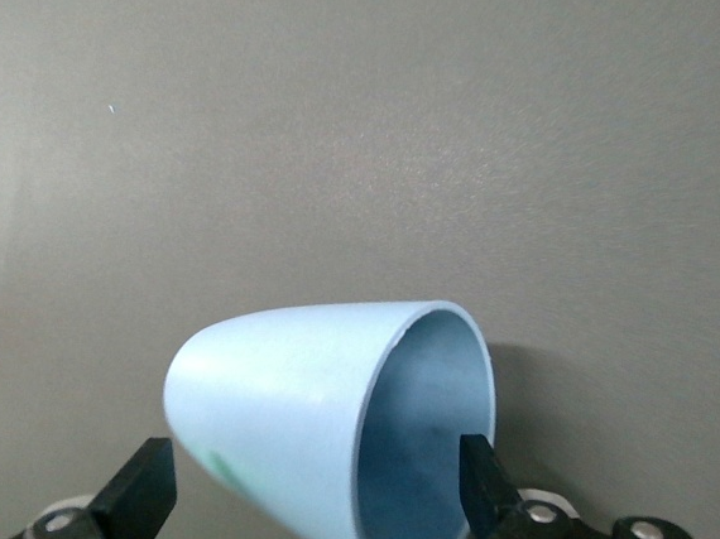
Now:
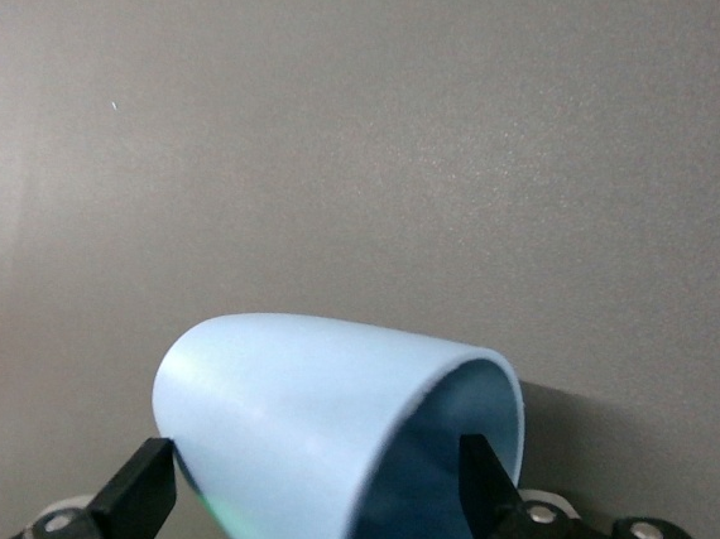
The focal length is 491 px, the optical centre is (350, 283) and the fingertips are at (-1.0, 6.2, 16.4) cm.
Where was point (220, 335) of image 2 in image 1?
[226, 335]
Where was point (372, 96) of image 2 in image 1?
[362, 110]
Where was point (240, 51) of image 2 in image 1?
[238, 62]
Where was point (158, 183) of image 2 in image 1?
[157, 184]
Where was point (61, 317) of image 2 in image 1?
[58, 312]
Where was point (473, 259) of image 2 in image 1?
[452, 258]
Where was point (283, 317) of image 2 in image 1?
[286, 309]
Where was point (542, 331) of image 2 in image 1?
[512, 320]
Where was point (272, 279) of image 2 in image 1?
[269, 276]
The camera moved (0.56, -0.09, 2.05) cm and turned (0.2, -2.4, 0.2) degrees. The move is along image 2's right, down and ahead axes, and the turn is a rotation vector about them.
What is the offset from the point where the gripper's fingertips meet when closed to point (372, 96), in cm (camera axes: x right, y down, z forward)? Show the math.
Same point in image 1: (362, 110)
Lens distortion: small
Corrected for the turn = (362, 110) rotated by (-0.2, 2.4, -0.2) degrees = (382, 112)
Disparity in y = 112 - 96 = 16 px
Pixels from centre = 112 - 283 = -171 px
Depth = (focal length * move down - pixels from centre * move ahead) / disparity = (491 * (-0.09) - (-171) * 2.05) / 16 = (-44.19 - (-350.55)) / 16 = 306.36 / 16 = 19.1 cm
Right of the camera = (x - centre x) * depth / focal length = (372 - 350) * 19.1 / 491 = 0.9 cm
Down from the camera = (y - centre y) * depth / focal length = (96 - 283) * 19.1 / 491 = -7.3 cm
From the fingertips = (right, down, depth) - fingertips = (0.9, -7.3, 19.1) - (-1.0, 6.2, 16.4) = (1.9, -13.5, 2.7) cm
Would the fingertips close on that exact spot? no
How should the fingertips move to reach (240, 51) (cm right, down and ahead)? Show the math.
Same point in image 1: (238, 62)
Lens distortion: small
Corrected for the turn = (238, 62) rotated by (-0.2, 2.4, -0.2) degrees = (259, 66)
Disparity in x = 259 - 240 = 19 px
Pixels from centre = 259 - 350 = -91 px
Depth = (focal length * move right - pixels from centre * move ahead) / disparity = (491 * 0.56 - (-91) * 2.05) / 19 = (274.96 - (-186.55)) / 19 = 461.51 / 19 = 24.3 cm
Right of the camera = (x - centre x) * depth / focal length = (240 - 350) * 24.3 / 491 = -5.4 cm
Down from the camera = (y - centre y) * depth / focal length = (51 - 283) * 24.3 / 491 = -11.5 cm
From the fingertips = (right, down, depth) - fingertips = (-5.4, -11.5, 24.3) - (-1.0, 6.2, 16.4) = (-4.4, -17.7, 7.9) cm
Would the fingertips close on that exact spot? no
